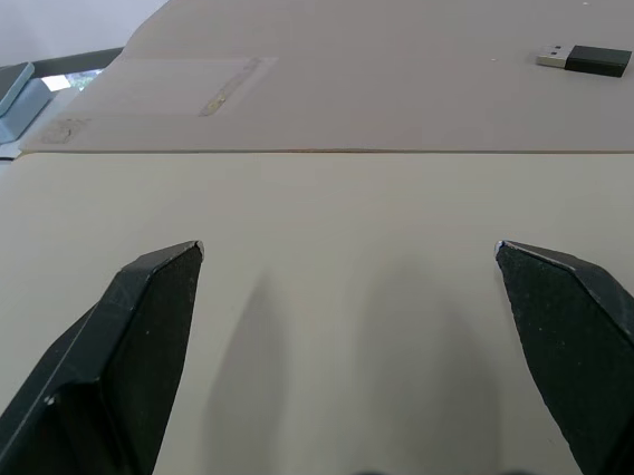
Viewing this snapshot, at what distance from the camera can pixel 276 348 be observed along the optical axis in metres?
0.122

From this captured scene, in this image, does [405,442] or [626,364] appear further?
[405,442]

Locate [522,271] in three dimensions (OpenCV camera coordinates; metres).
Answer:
(0.043, 0.007, 0.093)

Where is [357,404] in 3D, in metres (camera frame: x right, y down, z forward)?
(0.010, 0.041, 0.107)

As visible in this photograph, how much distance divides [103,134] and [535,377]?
0.219m

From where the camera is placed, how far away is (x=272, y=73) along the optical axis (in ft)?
0.779

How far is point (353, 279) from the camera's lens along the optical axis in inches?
5.24

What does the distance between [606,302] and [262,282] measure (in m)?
0.094

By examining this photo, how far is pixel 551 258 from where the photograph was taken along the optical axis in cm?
8.4

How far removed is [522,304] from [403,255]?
0.152 feet

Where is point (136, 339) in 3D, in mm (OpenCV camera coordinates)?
(-27, 15, 65)

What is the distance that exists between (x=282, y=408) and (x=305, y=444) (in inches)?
0.42

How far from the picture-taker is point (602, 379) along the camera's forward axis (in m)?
0.067

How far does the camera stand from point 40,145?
0.725 feet

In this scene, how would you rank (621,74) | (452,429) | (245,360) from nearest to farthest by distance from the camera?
(452,429), (245,360), (621,74)

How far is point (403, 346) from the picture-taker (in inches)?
4.49

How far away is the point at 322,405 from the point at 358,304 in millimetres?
30

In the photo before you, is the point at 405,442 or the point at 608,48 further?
the point at 608,48

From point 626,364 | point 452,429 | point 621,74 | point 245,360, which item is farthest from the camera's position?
point 621,74

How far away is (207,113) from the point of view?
0.723 feet

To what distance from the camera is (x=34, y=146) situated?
0.727ft

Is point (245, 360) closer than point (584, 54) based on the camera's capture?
Yes

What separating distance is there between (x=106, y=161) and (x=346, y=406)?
159 mm
